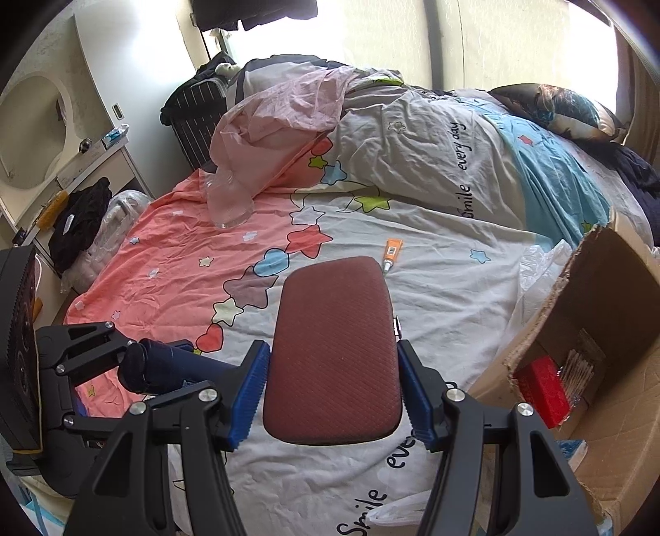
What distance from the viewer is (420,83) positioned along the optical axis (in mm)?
863

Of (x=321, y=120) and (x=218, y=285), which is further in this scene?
(x=321, y=120)

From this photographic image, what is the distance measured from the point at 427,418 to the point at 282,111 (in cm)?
53.5

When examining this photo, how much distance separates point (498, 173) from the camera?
0.35m

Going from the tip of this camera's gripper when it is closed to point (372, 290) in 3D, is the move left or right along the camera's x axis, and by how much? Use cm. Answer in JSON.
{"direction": "right", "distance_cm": 2.0}

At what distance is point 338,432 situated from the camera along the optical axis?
8.6 cm

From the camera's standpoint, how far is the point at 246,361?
0.10m

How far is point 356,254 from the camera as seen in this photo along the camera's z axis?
379 mm

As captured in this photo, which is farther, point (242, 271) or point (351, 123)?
point (351, 123)

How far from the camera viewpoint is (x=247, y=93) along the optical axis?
453mm

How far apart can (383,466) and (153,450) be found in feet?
0.75

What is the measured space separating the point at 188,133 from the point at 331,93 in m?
0.69

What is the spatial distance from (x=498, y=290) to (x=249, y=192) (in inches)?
19.55

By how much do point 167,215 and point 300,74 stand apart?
49.0 cm

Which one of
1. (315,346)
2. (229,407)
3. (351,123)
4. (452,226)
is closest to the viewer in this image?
(229,407)

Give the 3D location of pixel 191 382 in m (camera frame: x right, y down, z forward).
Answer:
(-0.086, 0.062, 0.131)

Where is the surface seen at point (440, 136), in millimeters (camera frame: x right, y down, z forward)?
(199, -263, 372)

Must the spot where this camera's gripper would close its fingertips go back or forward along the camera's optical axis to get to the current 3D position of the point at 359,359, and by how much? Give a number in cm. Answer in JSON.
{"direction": "back", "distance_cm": 2.7}

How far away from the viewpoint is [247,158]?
0.48m

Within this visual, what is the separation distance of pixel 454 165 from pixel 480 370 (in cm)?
33.1

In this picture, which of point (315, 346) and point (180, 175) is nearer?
point (315, 346)

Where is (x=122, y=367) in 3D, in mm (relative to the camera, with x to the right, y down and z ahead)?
(-130, 53, 111)

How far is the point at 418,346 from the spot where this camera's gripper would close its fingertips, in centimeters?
18.3

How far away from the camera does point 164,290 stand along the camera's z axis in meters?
0.41

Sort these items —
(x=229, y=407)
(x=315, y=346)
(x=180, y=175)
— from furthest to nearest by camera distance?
(x=180, y=175) > (x=315, y=346) > (x=229, y=407)

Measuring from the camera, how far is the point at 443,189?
1.242ft

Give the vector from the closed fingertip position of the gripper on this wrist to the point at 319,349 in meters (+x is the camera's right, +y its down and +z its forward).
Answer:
(-0.006, -0.006, -0.019)
